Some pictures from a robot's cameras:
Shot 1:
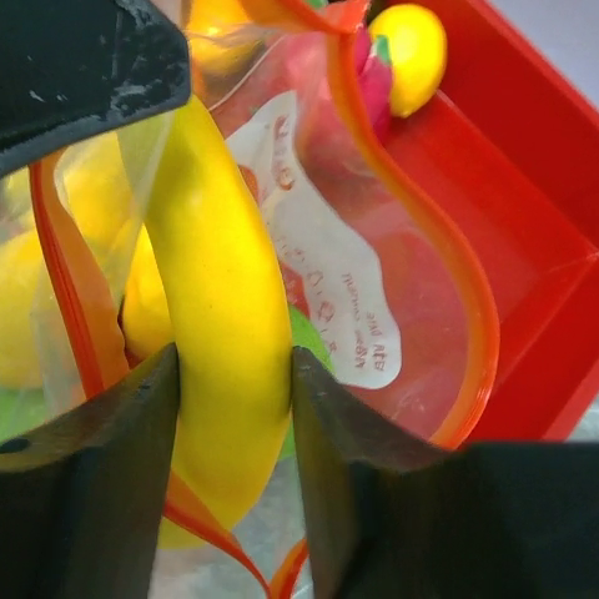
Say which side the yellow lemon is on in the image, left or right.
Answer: right
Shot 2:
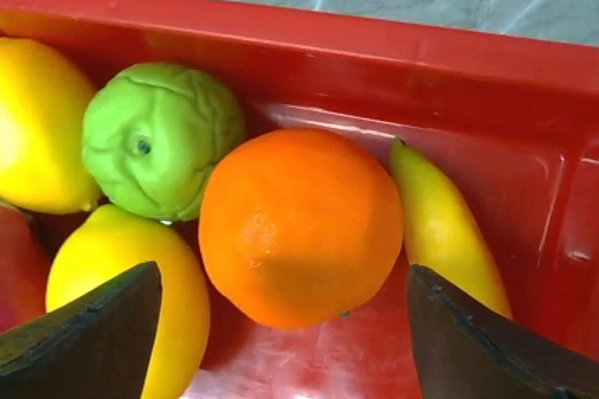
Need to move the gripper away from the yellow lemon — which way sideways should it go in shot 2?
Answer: right
